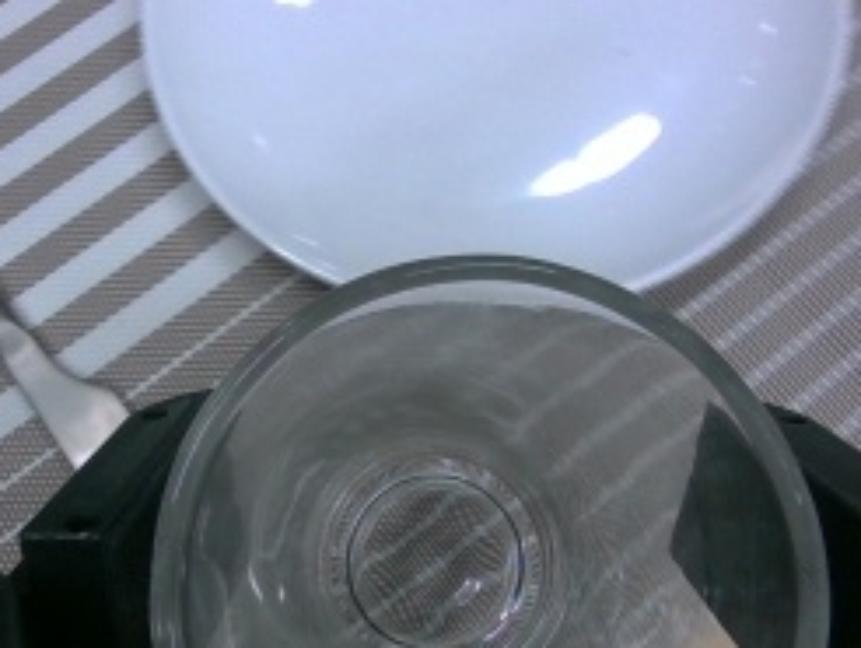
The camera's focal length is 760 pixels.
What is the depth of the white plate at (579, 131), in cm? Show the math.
True size ≈ 17.3 cm
Opposite edges: (176, 143), (813, 143)
Apparent size = 813 - 176 = 637 px
Depth = focal length * true size / apparent size = 760 * 17.3 / 637 = 20.6 cm
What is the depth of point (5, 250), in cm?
22.3
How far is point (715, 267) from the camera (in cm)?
21.2
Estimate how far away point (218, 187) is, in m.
0.209
